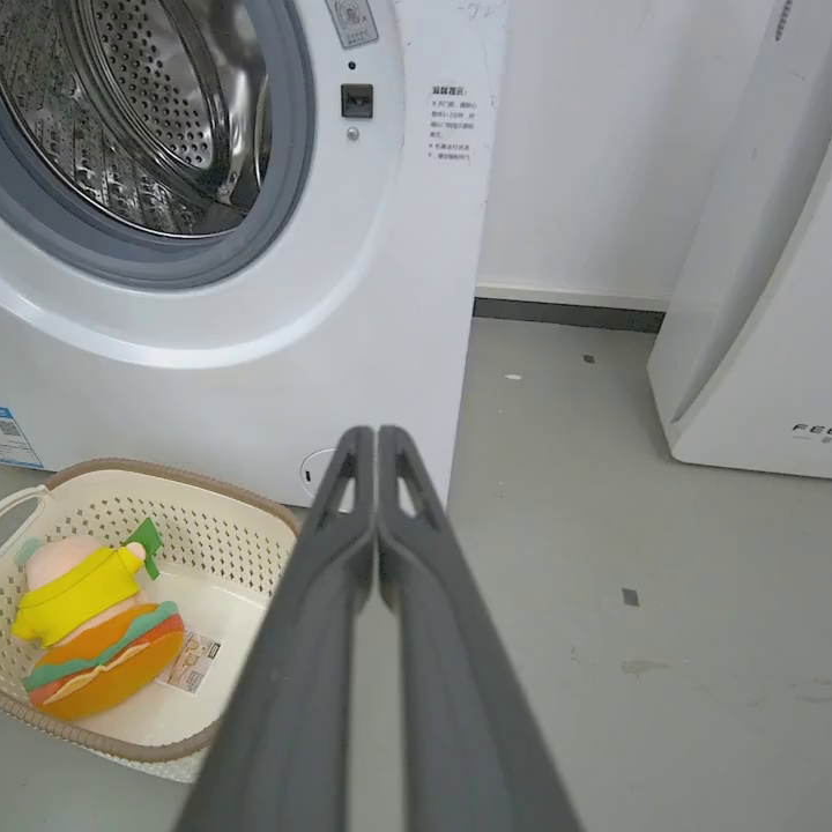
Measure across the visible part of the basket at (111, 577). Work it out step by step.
Physical size ~ 25.3 cm
Edges: (47, 731), (159, 466)
Size in the image = sqrt((159 - 47)**2 + (731 - 466)**2) = 288 px
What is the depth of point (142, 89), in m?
0.73
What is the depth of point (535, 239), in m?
0.94
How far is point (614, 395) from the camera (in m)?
0.89
